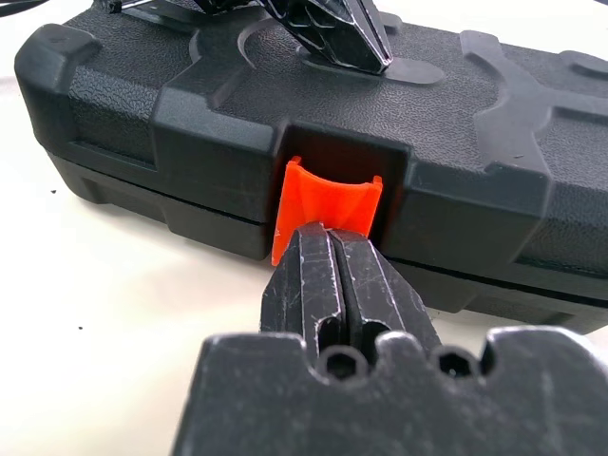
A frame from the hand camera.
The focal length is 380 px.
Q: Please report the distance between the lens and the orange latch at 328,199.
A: around 9.9 centimetres
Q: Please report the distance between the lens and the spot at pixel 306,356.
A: around 5.0 centimetres
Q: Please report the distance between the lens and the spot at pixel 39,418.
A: around 10.7 centimetres
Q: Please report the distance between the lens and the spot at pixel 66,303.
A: around 12.9 centimetres
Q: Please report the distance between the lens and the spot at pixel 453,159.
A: around 9.9 centimetres
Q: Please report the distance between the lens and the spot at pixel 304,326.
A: around 6.0 centimetres
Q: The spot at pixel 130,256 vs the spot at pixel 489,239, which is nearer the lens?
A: the spot at pixel 489,239
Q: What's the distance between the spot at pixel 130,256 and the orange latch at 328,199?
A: around 8.7 centimetres
